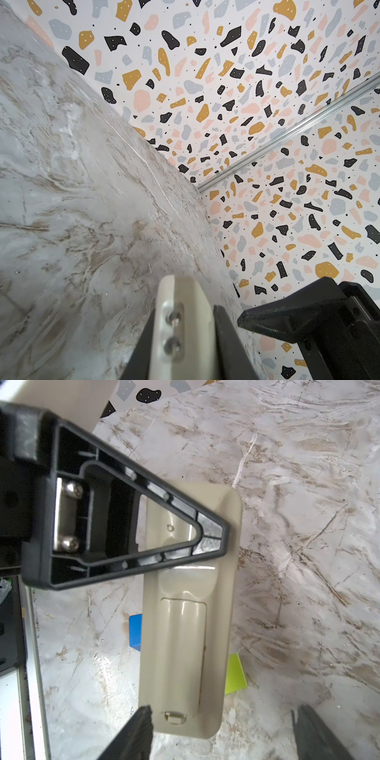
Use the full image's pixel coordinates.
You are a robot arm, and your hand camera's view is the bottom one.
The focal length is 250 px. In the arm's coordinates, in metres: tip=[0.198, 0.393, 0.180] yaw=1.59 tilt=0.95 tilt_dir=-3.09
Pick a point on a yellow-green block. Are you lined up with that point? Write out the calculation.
Yellow-green block: at (236, 672)
Spot straight below the gripper: (224, 717)
Gap right in the image ≈ 0.008 m
Gap up in the image ≈ 0.034 m
Image right, in the arm's axes = (cos(yaw), sin(yaw)) = (cos(1.59), sin(1.59)) = (-0.019, 1.000)
Image up, in the arm's axes = (-sin(yaw), cos(yaw)) = (-1.000, -0.019)
Move = gap right · image right + gap up · image up = 0.008 · (-0.019, 1.000) + 0.034 · (-1.000, -0.019) = (-0.034, 0.007) m
New position = tip + move = (0.198, 0.393) + (-0.034, 0.007) = (0.164, 0.400) m
Distance to move = √((-0.034)² + 0.007²) = 0.035 m
Lined up (within 0.02 m)? 0.035 ≥ 0.02, so no
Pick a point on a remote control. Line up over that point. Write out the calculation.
Remote control: at (188, 608)
Spot straight below the gripper: (224, 717)
Gap right in the image ≈ -0.017 m
Gap up in the image ≈ 0.046 m
Image right, in the arm's axes = (cos(yaw), sin(yaw)) = (cos(1.59), sin(1.59)) = (-0.019, 1.000)
Image up, in the arm's axes = (-sin(yaw), cos(yaw)) = (-1.000, -0.019)
Move = gap right · image right + gap up · image up = -0.017 · (-0.019, 1.000) + 0.046 · (-1.000, -0.019) = (-0.046, -0.018) m
New position = tip + move = (0.198, 0.393) + (-0.046, -0.018) = (0.152, 0.375) m
Distance to move = √((-0.046)² + (-0.018)²) = 0.049 m
Lined up already (within 0.02 m)? 0.049 ≥ 0.02, so no
